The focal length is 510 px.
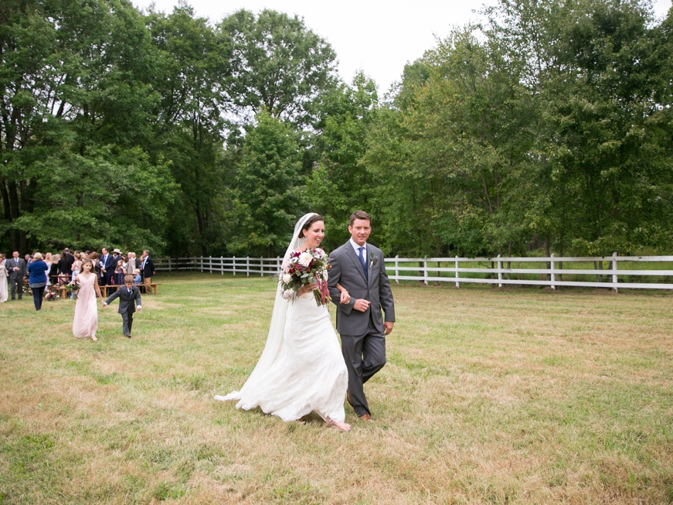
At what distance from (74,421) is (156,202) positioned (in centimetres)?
2769

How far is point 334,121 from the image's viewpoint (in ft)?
109

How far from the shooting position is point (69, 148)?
989 inches

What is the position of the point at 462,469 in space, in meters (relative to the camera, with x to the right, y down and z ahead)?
(0.95, 1.63, 3.89)

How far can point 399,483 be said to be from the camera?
3.67m

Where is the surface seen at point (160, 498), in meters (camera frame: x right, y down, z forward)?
(-1.23, 1.71, 3.53)

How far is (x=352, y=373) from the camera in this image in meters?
5.16

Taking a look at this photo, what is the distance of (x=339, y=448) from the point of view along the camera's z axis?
14.1 ft

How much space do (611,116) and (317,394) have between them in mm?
15255

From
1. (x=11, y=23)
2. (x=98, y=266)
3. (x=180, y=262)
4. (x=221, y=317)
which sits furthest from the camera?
(x=180, y=262)

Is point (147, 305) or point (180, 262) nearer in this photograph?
point (147, 305)

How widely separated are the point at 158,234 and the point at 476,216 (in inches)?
850

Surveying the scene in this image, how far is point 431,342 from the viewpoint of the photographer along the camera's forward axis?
366 inches

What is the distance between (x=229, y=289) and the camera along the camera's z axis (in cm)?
2297

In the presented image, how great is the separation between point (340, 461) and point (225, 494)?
3.17ft

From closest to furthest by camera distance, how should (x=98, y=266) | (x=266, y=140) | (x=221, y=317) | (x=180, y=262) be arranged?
(x=221, y=317)
(x=98, y=266)
(x=266, y=140)
(x=180, y=262)

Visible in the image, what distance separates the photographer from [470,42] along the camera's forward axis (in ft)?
67.1

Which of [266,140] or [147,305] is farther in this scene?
[266,140]

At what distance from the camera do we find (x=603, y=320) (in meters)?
11.2

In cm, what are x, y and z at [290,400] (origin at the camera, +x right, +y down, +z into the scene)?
(-47, 152, 525)

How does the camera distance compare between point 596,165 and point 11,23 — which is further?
point 11,23

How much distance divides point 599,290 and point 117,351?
15.6 metres

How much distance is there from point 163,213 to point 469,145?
726 inches
